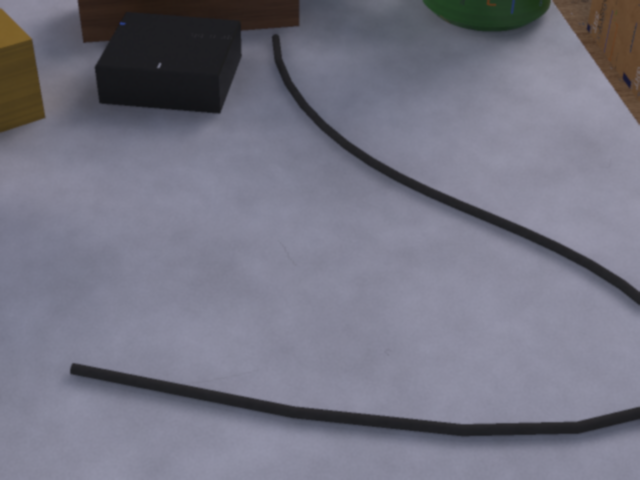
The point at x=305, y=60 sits 0.568 m from the camera.
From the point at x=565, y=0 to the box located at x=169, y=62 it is 2.322 m.
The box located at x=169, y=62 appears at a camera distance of 0.521 m.
